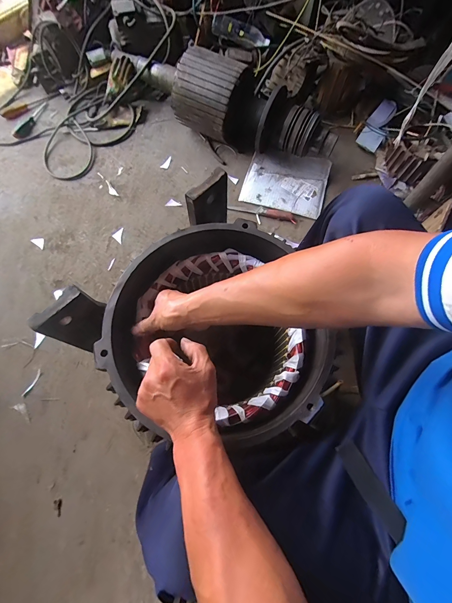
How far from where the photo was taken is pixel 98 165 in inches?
42.19

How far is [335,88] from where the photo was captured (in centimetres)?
107.6

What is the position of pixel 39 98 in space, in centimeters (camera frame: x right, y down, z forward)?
(-75.2, -81.8, 115.6)

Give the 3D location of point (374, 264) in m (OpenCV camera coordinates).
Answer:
(0.137, -0.034, 0.263)

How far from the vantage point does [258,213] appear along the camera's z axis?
101.6 cm

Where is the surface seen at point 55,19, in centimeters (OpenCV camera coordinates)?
(-61.6, -102.0, 103.6)

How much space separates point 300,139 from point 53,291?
0.958 meters

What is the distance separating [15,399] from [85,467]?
0.281m

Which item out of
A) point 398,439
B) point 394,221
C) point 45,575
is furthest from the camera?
point 45,575

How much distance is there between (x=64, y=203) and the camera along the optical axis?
1.013m

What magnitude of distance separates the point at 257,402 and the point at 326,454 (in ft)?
0.382

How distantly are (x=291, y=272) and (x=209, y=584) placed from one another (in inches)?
11.68

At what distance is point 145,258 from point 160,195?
64.2cm

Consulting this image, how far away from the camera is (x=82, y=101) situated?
3.805 feet

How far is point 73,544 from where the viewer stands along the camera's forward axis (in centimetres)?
70.2

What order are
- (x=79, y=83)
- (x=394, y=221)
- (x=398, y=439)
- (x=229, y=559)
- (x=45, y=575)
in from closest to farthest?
1. (x=229, y=559)
2. (x=398, y=439)
3. (x=394, y=221)
4. (x=45, y=575)
5. (x=79, y=83)

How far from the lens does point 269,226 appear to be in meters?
1.007

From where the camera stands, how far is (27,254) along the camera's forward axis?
0.952 metres

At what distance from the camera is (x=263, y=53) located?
1202 millimetres

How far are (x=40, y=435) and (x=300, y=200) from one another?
107.9 cm

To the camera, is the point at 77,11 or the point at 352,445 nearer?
the point at 352,445

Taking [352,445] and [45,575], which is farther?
[45,575]

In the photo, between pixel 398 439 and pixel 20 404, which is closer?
pixel 398 439
